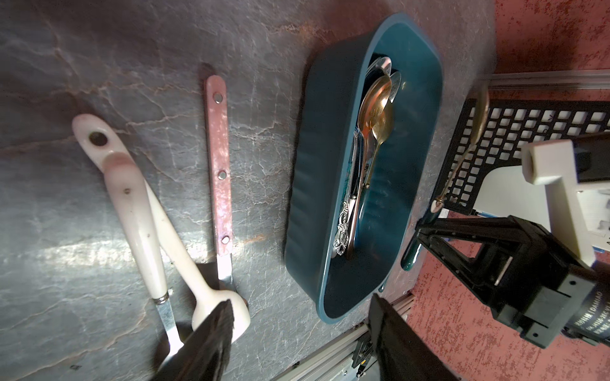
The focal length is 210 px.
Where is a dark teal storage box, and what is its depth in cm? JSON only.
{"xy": [340, 282], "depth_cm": 25.0}
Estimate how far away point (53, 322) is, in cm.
11.4
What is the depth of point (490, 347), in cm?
63.8
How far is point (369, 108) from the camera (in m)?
0.21
